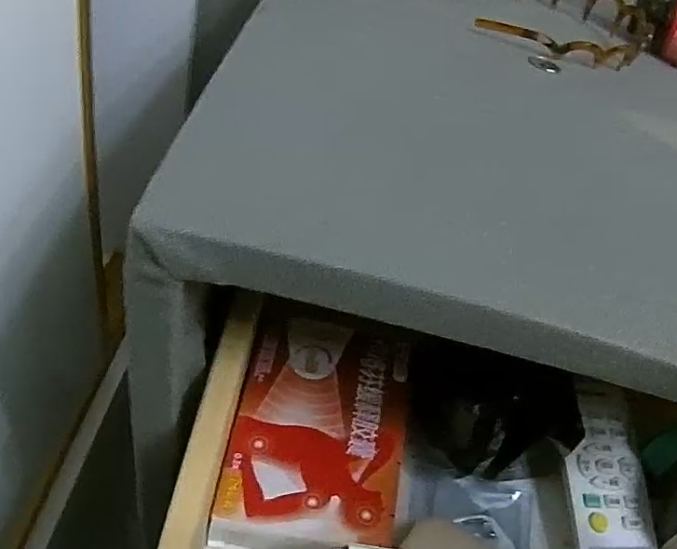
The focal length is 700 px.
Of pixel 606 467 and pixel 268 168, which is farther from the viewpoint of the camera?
pixel 606 467

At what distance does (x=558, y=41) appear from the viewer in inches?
17.16

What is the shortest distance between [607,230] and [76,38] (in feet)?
1.113

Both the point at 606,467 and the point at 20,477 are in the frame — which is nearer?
the point at 606,467

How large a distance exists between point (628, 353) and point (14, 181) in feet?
1.107

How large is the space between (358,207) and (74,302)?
14.01 inches

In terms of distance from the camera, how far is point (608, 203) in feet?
0.936

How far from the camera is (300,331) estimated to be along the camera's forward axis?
0.335 meters

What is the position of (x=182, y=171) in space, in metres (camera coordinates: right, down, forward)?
(-0.051, -0.036, 0.230)

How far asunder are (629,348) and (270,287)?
4.65 inches

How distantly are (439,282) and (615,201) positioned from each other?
0.121 meters

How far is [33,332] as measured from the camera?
1.487 feet

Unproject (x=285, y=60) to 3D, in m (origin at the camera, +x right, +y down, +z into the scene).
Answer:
(-0.023, -0.101, 0.315)

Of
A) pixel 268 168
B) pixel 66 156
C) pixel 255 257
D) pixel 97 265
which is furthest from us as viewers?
pixel 97 265

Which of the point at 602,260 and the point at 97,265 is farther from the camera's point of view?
the point at 97,265

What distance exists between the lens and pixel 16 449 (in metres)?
0.444

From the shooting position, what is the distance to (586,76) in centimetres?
40.0

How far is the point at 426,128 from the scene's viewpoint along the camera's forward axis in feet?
0.957

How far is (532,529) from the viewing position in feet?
0.977

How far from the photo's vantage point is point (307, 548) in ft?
0.892

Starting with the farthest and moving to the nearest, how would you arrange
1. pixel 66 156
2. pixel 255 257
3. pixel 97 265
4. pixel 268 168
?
pixel 97 265
pixel 66 156
pixel 268 168
pixel 255 257

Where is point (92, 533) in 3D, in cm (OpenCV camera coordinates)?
(-21.9, 22.5, 56.0)

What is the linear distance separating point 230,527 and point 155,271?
11.9 cm
